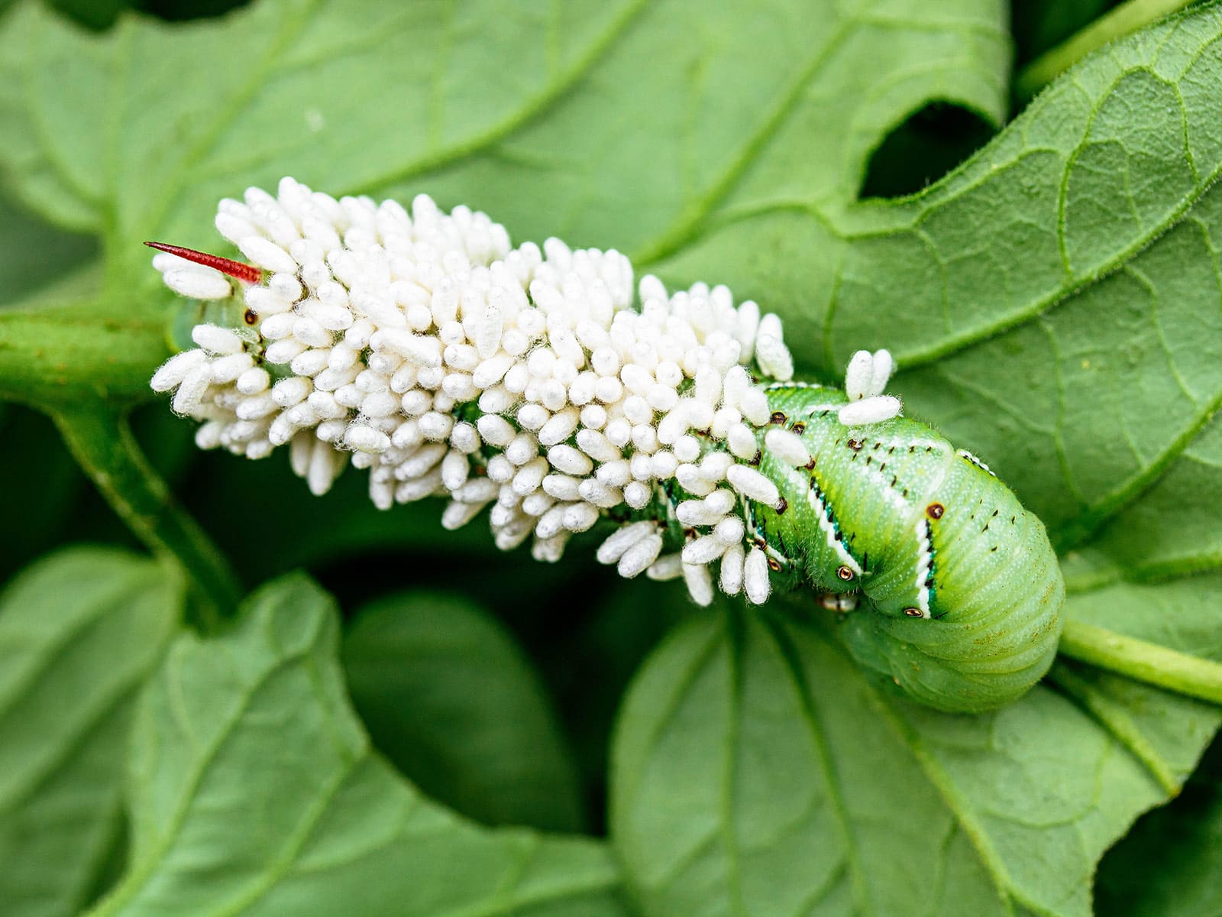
Prompt: Would you mind estimating how wide the green plant stem seen at x=148, y=505 is? Give it in meters.
Response: Approx. 0.004 metres.

Prompt: Report the point-to-point distance between the large green leaf seen at x=461, y=709 and the green plant stem seen at x=148, y=505. Give it in meters.
Response: Approx. 0.028 metres.

